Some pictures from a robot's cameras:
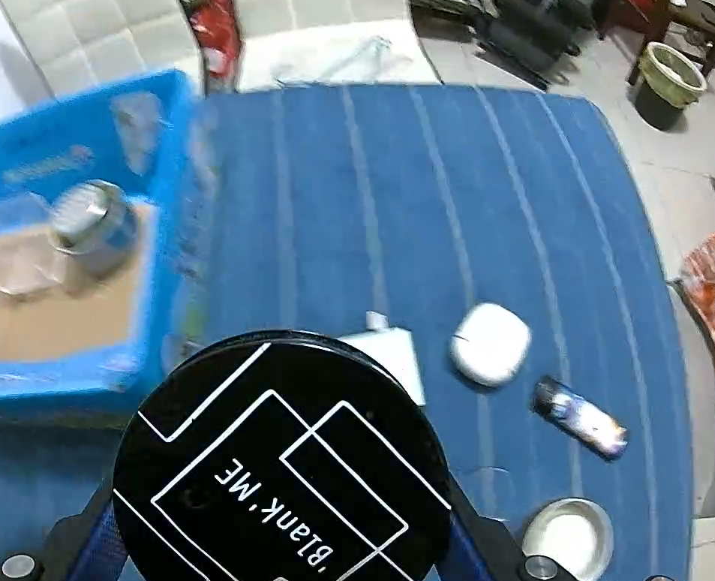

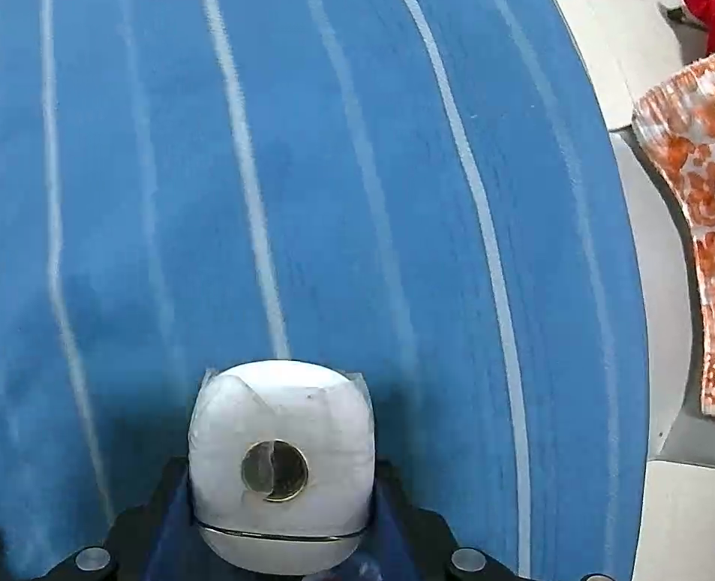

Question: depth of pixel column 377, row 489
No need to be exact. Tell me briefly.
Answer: About 10 cm.

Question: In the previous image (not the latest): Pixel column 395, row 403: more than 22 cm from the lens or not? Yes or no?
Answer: no

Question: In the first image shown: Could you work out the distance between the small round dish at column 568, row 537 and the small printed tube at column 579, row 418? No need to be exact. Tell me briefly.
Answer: Approximately 9 cm.

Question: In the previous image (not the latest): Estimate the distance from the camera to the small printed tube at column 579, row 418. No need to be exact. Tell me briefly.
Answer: About 31 cm.

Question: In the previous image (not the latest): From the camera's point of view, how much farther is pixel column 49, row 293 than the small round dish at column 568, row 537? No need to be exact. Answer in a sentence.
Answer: It's 8 cm farther away.

